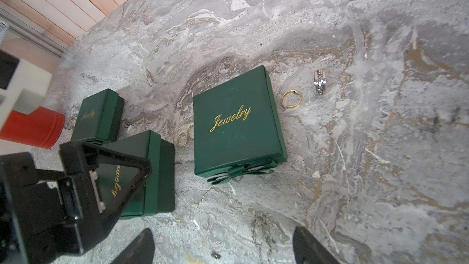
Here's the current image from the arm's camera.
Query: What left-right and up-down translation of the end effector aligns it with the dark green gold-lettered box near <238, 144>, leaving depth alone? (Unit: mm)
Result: right: 10, up: 11
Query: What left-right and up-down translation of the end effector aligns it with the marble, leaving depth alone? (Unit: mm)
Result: right: 119, up: 0
